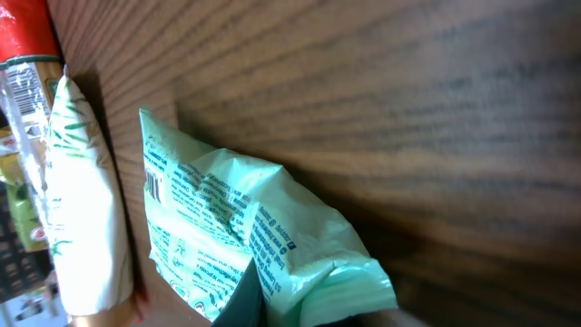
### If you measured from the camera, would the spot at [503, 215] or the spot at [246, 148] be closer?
The spot at [503, 215]

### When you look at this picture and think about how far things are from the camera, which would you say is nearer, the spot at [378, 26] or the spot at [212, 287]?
The spot at [378, 26]

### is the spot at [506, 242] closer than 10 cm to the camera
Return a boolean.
True

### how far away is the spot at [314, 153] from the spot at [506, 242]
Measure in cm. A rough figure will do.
5 cm

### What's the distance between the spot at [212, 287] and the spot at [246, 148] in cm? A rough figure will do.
5 cm

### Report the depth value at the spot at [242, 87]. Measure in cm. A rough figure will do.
11 cm

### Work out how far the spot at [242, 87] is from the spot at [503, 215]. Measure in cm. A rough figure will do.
9 cm

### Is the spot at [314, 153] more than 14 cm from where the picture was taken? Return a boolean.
False

